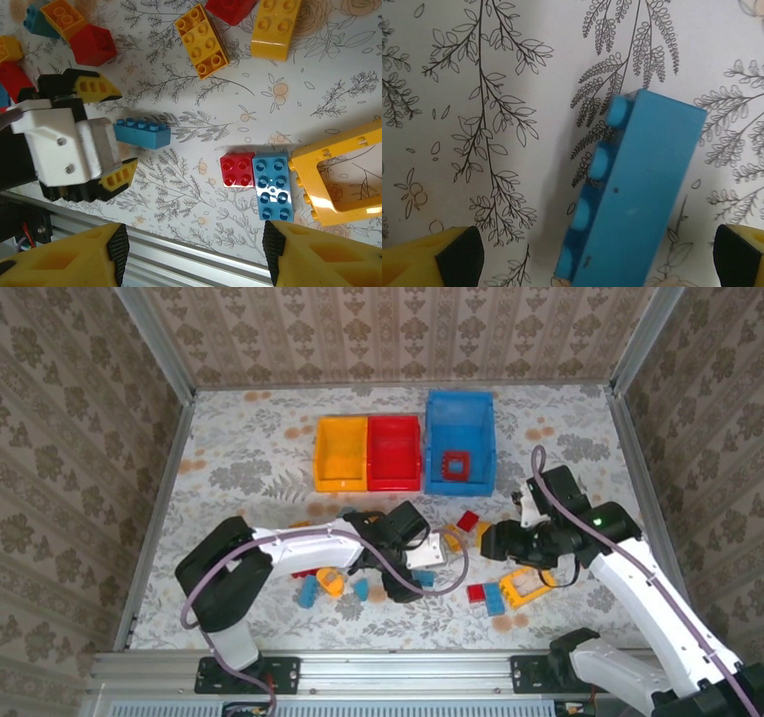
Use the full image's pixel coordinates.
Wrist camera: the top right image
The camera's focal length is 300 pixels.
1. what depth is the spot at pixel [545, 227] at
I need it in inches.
4.6 in
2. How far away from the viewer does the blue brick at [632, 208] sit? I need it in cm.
8.1 cm
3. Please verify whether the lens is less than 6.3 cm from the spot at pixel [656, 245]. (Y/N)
N
